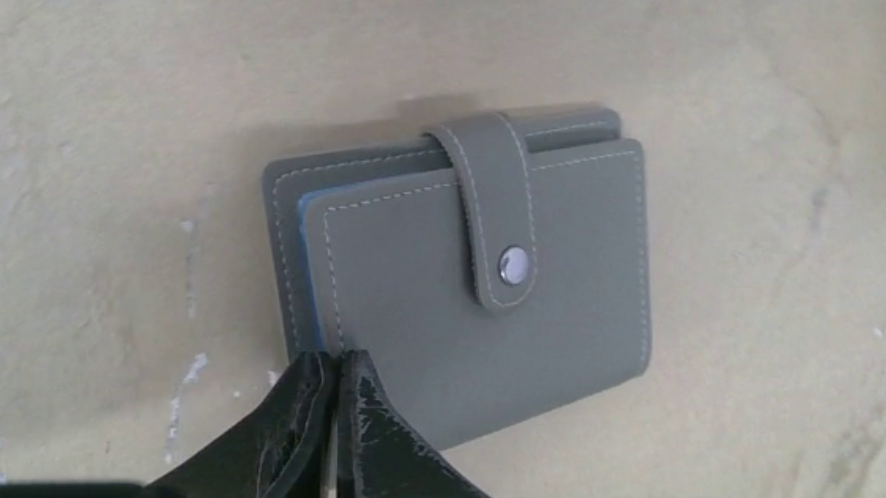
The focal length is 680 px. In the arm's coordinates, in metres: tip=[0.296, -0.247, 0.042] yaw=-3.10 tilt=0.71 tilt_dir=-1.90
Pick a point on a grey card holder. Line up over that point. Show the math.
Grey card holder: at (457, 238)
Spot straight below the gripper: (306, 327)
Error right in the picture ≈ 0.030 m
Error up in the picture ≈ 0.027 m
Picture right, in the arm's axes = (cos(yaw), sin(yaw)) = (cos(-3.10), sin(-3.10)) = (-0.999, -0.042)
Picture up, in the arm's axes = (-sin(yaw), cos(yaw)) = (0.042, -0.999)
Move = error right × picture right + error up × picture up = 0.030 × (-0.999, -0.042) + 0.027 × (0.042, -0.999) = (-0.029, -0.028) m
New position = tip + move = (0.296, -0.247) + (-0.029, -0.028) = (0.267, -0.275) m
Distance to move = √((-0.029)² + (-0.028)²) = 0.040 m
Lined up to begin with (within 0.02 m)? 0.040 ≥ 0.02, so no
